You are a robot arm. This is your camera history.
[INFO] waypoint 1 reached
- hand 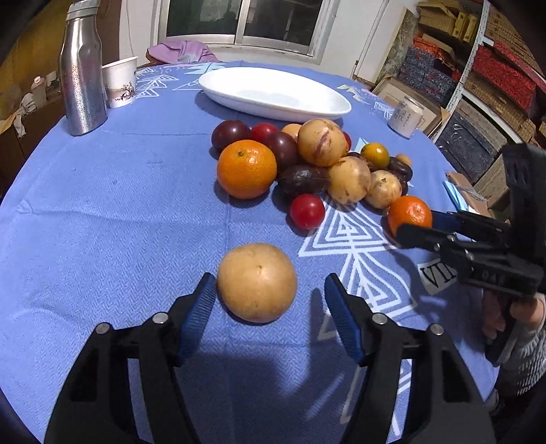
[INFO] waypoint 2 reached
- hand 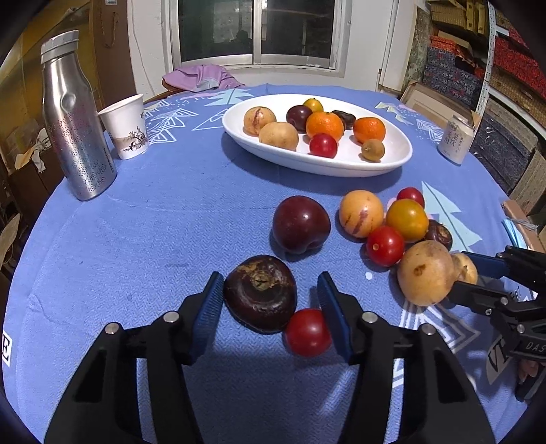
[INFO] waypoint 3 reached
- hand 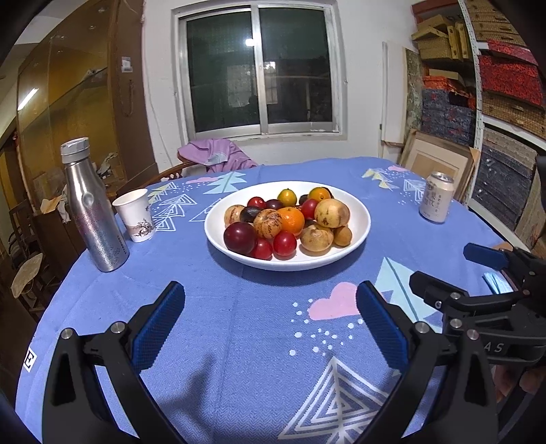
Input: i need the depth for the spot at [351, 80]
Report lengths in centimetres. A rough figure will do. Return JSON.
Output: {"value_cm": 114}
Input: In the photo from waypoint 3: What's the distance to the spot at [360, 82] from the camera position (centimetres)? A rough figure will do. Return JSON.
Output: {"value_cm": 114}
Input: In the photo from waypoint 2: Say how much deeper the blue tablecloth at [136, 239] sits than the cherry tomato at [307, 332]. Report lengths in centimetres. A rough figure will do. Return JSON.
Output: {"value_cm": 6}
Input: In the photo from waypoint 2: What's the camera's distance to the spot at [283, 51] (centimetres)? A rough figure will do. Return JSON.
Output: {"value_cm": 106}
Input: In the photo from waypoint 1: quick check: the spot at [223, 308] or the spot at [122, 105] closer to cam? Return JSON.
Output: {"value": "spot at [223, 308]"}
